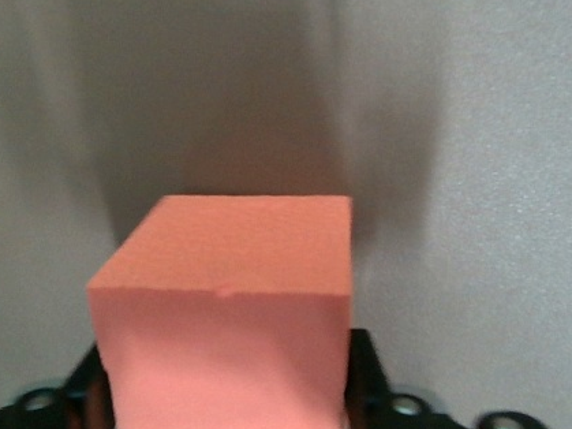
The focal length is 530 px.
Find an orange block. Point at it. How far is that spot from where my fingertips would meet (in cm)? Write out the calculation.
Where the fingertips would meet: at (237, 368), depth: about 16.4 cm
Orange block: at (221, 302), depth: about 11.1 cm
Forward = object depth - fingertip depth = 11.1 - 16.4 = -5.3 cm
Right of the fingertips: about 0.0 cm
Down from the fingertips: about -3.4 cm
Straight-line distance = sqrt(forward^2 + right^2 + down^2) = sqrt((-5.3)^2 + 0.0^2 + (-3.4)^2) = 6.3 cm
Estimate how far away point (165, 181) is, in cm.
17.1
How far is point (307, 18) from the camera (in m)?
0.145
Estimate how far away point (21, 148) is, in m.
0.178
